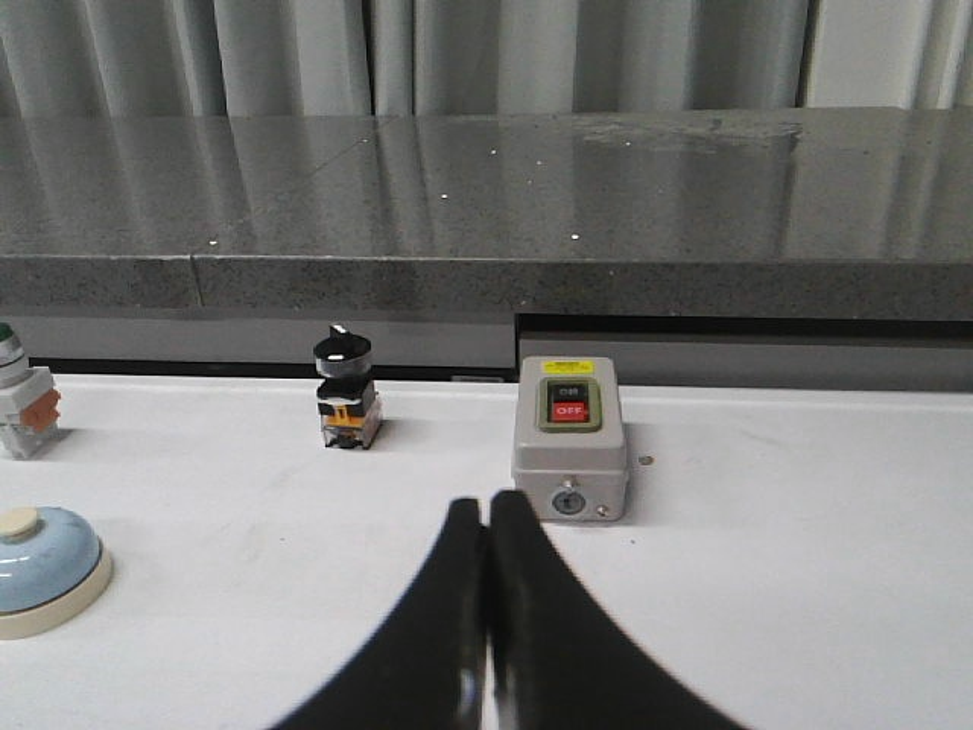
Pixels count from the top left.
**Question:** Could you tell me the width of the grey boxy switch housing, in millimeters?
**Answer:** 55 millimeters.

